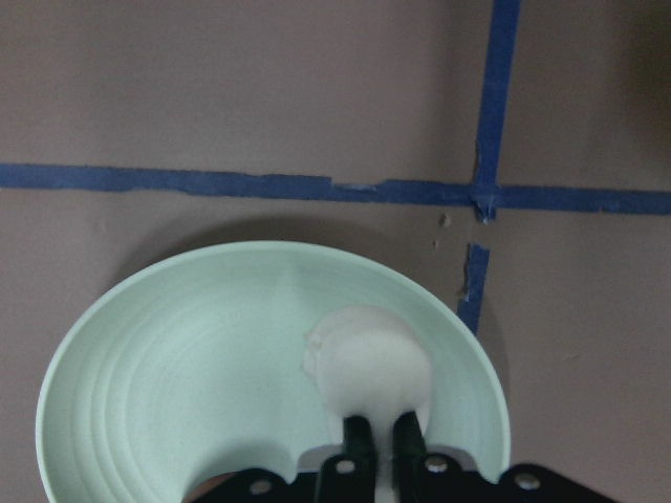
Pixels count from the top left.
<question>Could you check if pixel (633, 27) is closer to the camera than 30 centimetres? Answer yes or no.</question>
<answer>Yes.</answer>
<question>What's the distance to pixel (51, 392) from the camera position? Give it in centimetres. Tell me briefly.</question>
<answer>It's about 19.2 centimetres away.</answer>
<question>From the viewpoint of this shot, is pixel (257, 25) under 40 centimetres away? Answer yes or no.</question>
<answer>Yes.</answer>
<question>Report the depth value at pixel (448, 255). Give it in centimetres. Tell me briefly.</question>
<answer>The camera is 20.8 centimetres from pixel (448, 255).</answer>
<question>What distance separates pixel (0, 246) from the camera? Give it in centimetres. Tell me briefly.</question>
<answer>About 20.2 centimetres.</answer>
<question>What is the direct line distance between pixel (51, 392) and pixel (0, 246)? Give it in centimetres. Tell me briefly.</question>
<answer>Estimated: 6.5 centimetres.</answer>
<question>i need the depth for pixel (293, 84)
Give it in centimetres. Tell me briefly.</question>
<answer>The depth is 18.5 centimetres.</answer>
